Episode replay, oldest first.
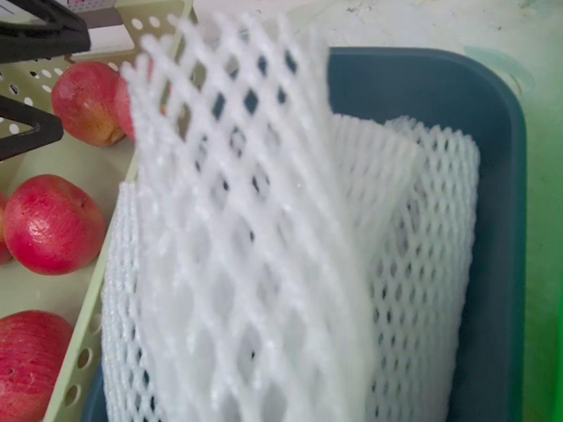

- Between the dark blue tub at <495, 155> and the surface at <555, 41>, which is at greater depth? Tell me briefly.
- The surface at <555, 41> sits farther back.
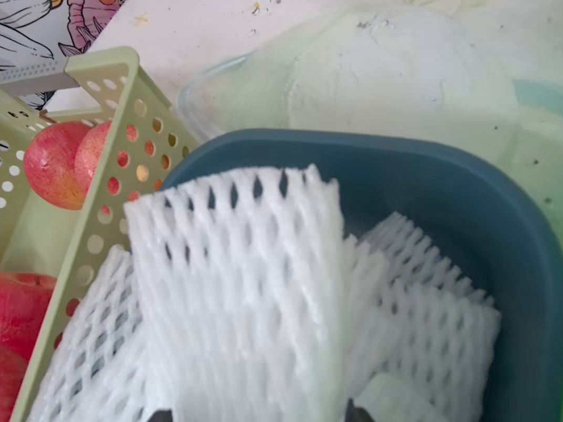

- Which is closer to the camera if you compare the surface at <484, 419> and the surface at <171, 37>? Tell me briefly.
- That's the surface at <484, 419>.
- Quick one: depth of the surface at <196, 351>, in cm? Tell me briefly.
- The surface at <196, 351> sits about 9.2 centimeters away.
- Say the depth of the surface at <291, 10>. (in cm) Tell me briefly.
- Depth: 28.1 centimeters.
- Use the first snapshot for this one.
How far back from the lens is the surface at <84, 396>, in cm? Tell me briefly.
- 15.1 centimeters.
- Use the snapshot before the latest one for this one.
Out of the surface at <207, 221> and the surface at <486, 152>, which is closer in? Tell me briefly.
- The surface at <207, 221>, by the look of it.
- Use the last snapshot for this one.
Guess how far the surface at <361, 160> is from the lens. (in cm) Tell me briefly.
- The camera is 14.8 centimeters from the surface at <361, 160>.
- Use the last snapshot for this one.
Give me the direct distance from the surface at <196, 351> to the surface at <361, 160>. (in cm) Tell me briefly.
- Somewhere around 9.6 centimeters.
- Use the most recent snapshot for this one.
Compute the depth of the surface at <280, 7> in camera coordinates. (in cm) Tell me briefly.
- Close to 28.7 centimeters.
